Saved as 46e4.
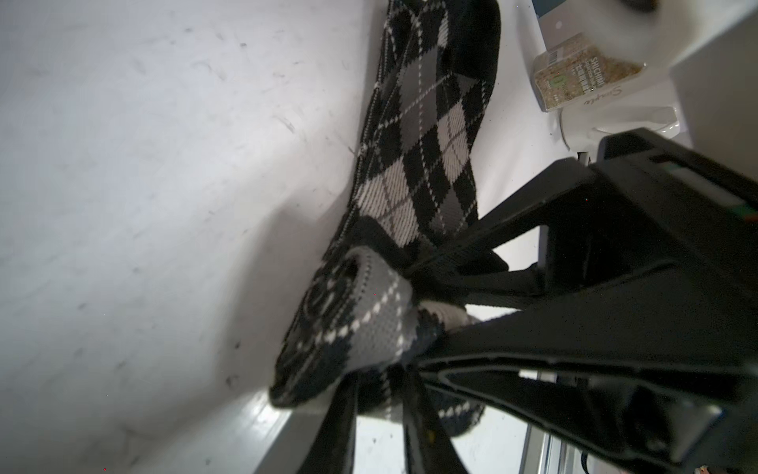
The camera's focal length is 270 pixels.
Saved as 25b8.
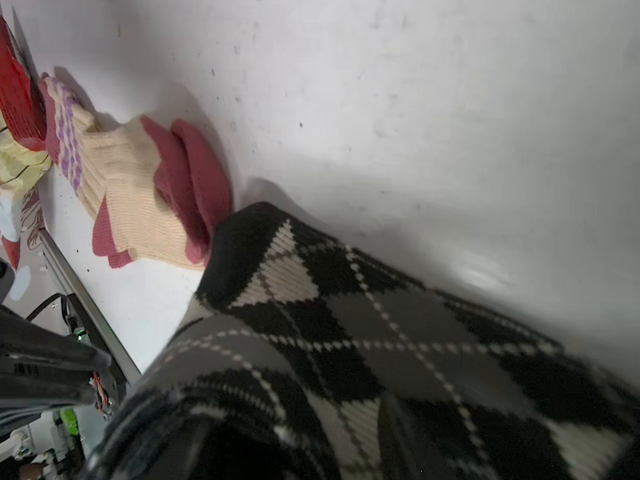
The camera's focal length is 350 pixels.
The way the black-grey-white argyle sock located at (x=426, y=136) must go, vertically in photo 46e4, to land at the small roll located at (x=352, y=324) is down.
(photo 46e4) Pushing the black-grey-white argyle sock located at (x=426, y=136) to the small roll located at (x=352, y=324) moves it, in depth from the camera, closer
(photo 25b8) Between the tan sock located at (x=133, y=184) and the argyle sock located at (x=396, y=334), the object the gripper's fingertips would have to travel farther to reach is the tan sock.
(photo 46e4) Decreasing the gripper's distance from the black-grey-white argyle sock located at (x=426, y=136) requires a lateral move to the right.
